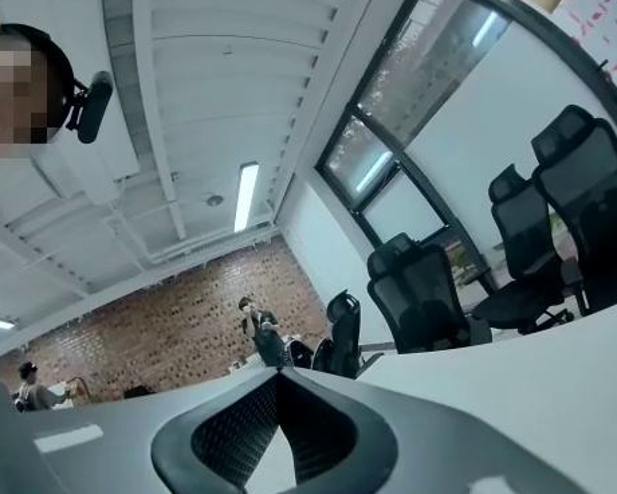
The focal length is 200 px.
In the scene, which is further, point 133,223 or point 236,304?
point 236,304

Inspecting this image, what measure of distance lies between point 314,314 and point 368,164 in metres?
2.307

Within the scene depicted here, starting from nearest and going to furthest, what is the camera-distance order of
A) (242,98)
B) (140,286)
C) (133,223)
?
(242,98) < (133,223) < (140,286)

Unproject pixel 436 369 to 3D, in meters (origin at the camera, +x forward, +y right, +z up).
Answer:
(0.422, 0.336, -0.299)

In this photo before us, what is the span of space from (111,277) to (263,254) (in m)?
2.497

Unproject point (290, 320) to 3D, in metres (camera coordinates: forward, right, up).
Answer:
(2.968, -0.265, -1.131)

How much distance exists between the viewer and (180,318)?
234.7 centimetres

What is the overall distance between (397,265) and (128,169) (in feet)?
6.398

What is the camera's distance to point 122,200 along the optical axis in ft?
5.119

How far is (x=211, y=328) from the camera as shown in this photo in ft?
8.070

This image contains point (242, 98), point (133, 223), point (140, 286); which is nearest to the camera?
point (242, 98)

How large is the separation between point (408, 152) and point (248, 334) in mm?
2582

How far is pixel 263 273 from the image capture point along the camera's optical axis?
319.0cm

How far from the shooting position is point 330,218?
251.8cm

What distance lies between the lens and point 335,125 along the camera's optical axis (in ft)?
7.445

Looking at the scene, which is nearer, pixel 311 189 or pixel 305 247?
pixel 311 189

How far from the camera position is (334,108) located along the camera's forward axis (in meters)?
2.017

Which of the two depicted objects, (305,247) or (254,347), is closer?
(254,347)

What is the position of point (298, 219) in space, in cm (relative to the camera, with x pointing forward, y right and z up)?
(308.0, -14.9, 42.4)

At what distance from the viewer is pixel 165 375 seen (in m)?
1.897

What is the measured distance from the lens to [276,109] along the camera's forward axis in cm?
192.1

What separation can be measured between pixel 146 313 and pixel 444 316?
10.736 feet

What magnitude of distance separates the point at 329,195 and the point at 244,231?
5.170 ft
